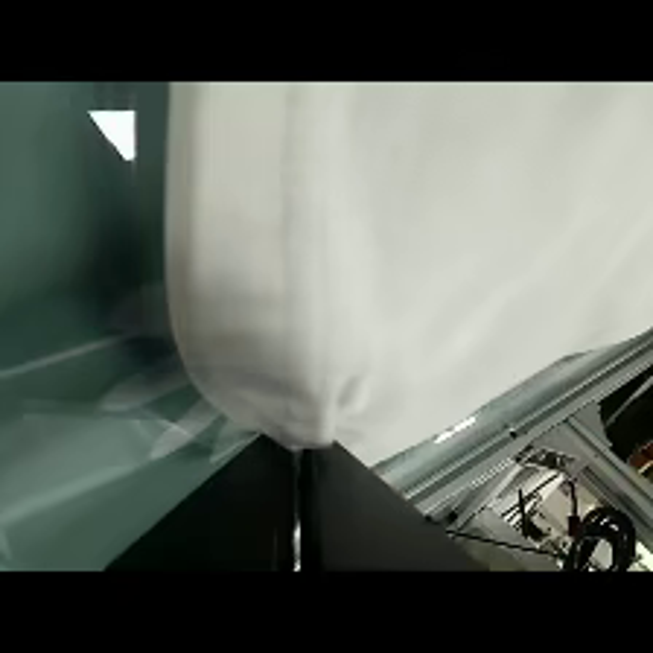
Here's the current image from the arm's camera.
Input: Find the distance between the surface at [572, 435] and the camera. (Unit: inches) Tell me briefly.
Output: The surface at [572, 435] sits 16.3 inches from the camera.
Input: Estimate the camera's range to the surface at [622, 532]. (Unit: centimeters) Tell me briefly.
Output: The estimated depth of the surface at [622, 532] from the camera is 40.1 centimeters.
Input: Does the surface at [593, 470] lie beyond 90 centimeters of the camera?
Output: No
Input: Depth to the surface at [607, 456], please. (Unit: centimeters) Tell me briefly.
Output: The distance from the camera to the surface at [607, 456] is 41.1 centimeters.
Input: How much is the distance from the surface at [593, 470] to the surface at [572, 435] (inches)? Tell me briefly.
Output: The Euclidean distance from the surface at [593, 470] to the surface at [572, 435] measures 0.9 inches.
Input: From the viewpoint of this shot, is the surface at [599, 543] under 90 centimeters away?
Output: Yes
